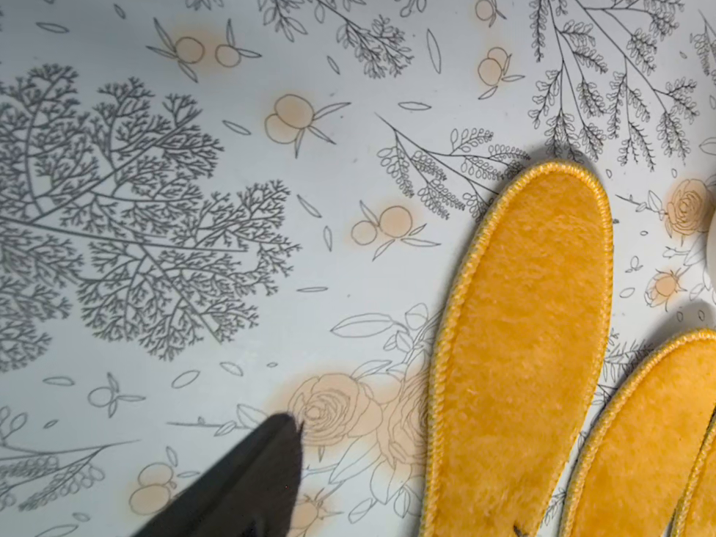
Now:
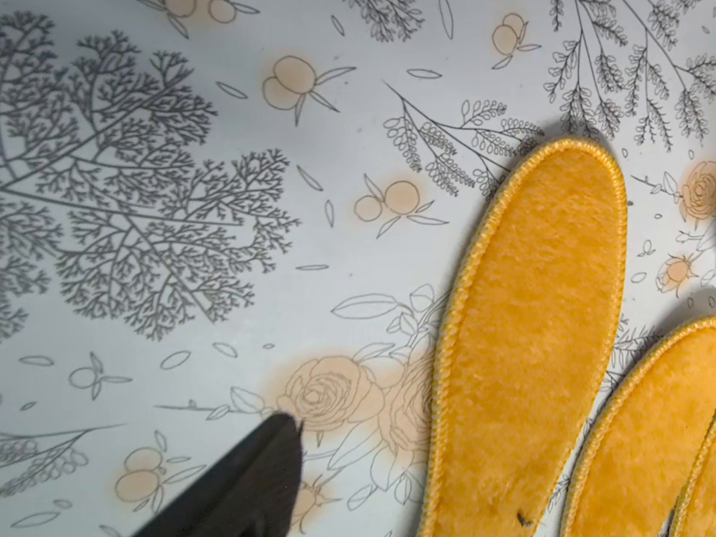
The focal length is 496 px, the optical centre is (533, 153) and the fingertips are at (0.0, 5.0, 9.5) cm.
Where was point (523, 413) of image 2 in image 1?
[516, 426]
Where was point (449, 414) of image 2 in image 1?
[444, 428]
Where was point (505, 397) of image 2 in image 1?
[499, 411]
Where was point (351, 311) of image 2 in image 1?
[349, 330]
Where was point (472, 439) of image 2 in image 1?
[467, 452]
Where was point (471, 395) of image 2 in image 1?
[465, 409]
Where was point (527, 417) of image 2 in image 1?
[520, 430]
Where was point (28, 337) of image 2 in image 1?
[52, 359]
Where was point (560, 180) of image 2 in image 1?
[545, 201]
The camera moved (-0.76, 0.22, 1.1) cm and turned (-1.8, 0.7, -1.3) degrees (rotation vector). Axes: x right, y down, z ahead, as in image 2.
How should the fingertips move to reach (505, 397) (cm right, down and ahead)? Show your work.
Match in image 1: (499, 411)
Lens distortion: small
With the camera's turn undone = (499, 411) rotated by (1.8, -0.7, 1.3) degrees = (488, 391)
Disparity in x = 488 - 505 = -17 px
Pixels from centre = 488 - 533 = -45 px
Depth = (focal length * move right - pixels from centre * move ahead) / disparity = (496 * (-0.76) - (-45) * 1.1) / (-17) = (-376.96 - (-49.5)) / (-17) = -327.46 / (-17) = 19.3 cm
Right of the camera ~ -1.1 cm
Down from the camera ~ 8.9 cm
From the fingertips = (right, down, depth) - fingertips = (-1.1, 8.9, 19.3) - (0.0, 5.0, 9.5) = (-1.1, 3.9, 9.8) cm
Between the fingers? no
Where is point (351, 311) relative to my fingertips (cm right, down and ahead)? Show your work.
Match in image 1: (349, 330)
Lens distortion: small, but non-square pixels can throw off triangulation
Estimated depth ~ 16.4 cm
Right of the camera ~ -6.1 cm
Down from the camera ~ 4.9 cm
From the fingertips = (right, down, depth) - fingertips = (-6.1, 4.9, 16.4) - (0.0, 5.0, 9.5) = (-6.1, -0.1, 6.9) cm
Between the fingers? no
